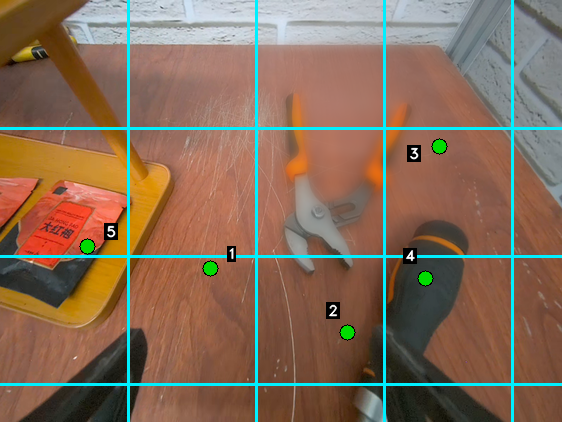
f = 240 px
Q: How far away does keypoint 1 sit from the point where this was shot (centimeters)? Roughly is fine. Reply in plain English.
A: Looks like 18 centimetres.
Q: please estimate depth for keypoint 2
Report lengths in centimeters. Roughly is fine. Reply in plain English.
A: Somewhere near 16 centimetres.
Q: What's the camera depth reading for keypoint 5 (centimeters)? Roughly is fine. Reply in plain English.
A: That's 16 centimetres.
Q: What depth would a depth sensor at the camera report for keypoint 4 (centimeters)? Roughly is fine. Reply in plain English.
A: Around 16 centimetres.
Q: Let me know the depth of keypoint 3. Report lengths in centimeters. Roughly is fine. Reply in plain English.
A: Looks like 27 centimetres.
